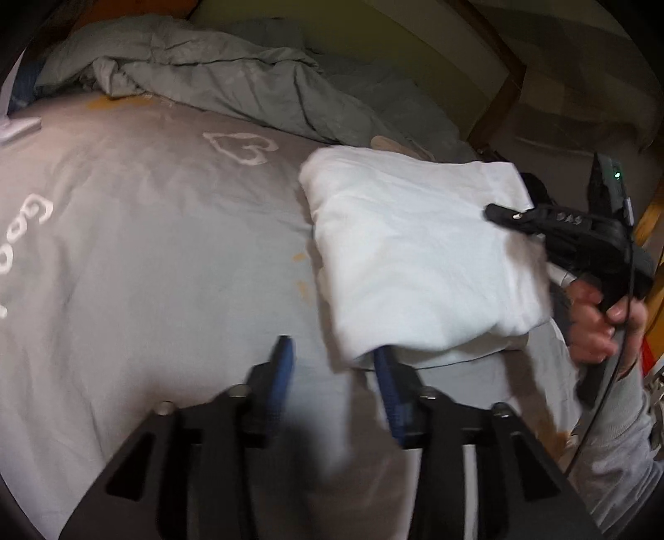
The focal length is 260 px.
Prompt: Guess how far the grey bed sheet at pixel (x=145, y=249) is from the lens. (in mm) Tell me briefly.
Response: 121 mm.

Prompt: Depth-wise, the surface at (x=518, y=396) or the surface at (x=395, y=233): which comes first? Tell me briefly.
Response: Looks like the surface at (x=395, y=233).

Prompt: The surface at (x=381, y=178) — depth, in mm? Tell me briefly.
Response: Looks like 199 mm.

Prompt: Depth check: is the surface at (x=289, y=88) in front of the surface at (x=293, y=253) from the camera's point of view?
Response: no

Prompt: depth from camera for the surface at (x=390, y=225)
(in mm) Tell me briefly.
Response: The depth is 159 mm.

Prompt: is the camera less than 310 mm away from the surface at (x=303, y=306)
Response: yes

